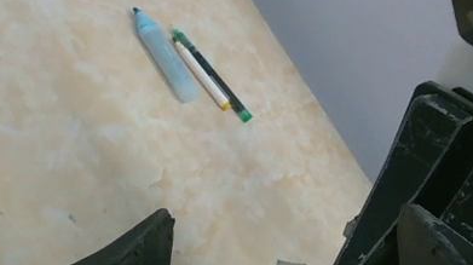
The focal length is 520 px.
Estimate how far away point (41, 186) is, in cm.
34.6
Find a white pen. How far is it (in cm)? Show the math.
Pixel: (211, 86)
Endpoints: (174, 40), (229, 109)
Apparent size = sqrt((229 - 174)**2 + (109 - 40)**2) = 88 px
Physical size ~ 8.7 cm
Distance from the camera = focal length * physical size / apparent size = 520 * 8.7 / 88 = 51.4 cm
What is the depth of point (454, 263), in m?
0.100
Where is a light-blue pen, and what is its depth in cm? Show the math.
Pixel: (150, 34)
Endpoints: (134, 9), (193, 99)
Apparent size = sqrt((193 - 134)**2 + (99 - 9)**2) = 108 px
Physical size ~ 10.2 cm
Distance from the camera = focal length * physical size / apparent size = 520 * 10.2 / 108 = 49.1 cm
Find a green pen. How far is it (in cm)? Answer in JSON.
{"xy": [240, 108], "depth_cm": 53.0}
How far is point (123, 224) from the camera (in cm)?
37.7
